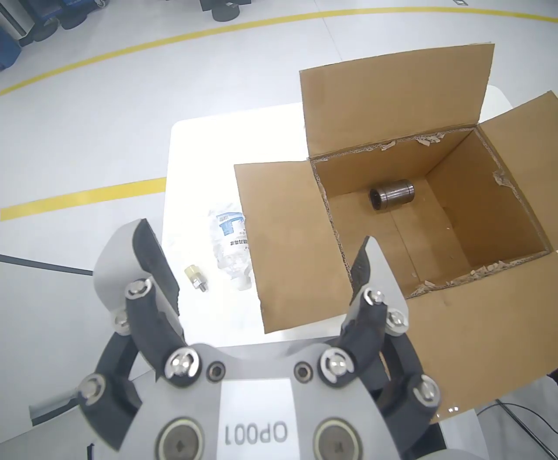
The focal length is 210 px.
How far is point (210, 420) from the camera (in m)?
0.048
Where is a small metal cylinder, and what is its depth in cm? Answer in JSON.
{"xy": [399, 192], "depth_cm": 41.2}
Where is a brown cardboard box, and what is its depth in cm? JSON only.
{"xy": [469, 253], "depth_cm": 39.7}
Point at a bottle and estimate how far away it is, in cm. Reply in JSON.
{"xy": [227, 229], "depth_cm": 41.9}
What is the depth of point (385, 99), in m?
0.294
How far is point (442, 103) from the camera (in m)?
0.301
